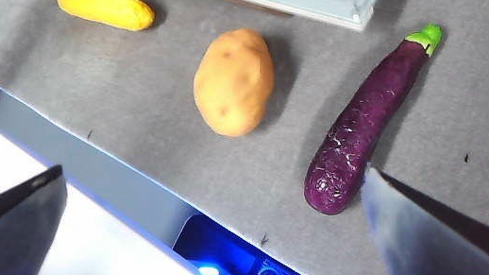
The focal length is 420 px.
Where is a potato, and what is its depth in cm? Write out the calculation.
Pixel: (234, 74)
Edge pixels: (216, 131), (252, 30)
Size in pixels = sqrt((252 - 216)^2 + (131 - 30)^2) = 107 px
Real size ≈ 9.0 cm
Depth = focal length * real size / size in pixels = 420 * 9.0 / 107 = 35.3 cm
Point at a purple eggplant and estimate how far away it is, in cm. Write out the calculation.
Pixel: (337, 166)
Edge pixels: (316, 209), (412, 34)
Size in pixels = sqrt((412 - 316)^2 + (209 - 34)^2) = 200 px
Real size ≈ 15.0 cm
Depth = focal length * real size / size in pixels = 420 * 15.0 / 200 = 31.5 cm
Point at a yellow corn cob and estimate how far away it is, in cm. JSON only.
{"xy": [81, 0], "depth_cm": 47.2}
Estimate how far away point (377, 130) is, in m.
0.309
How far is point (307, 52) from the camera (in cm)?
38.0
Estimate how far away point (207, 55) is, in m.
0.364
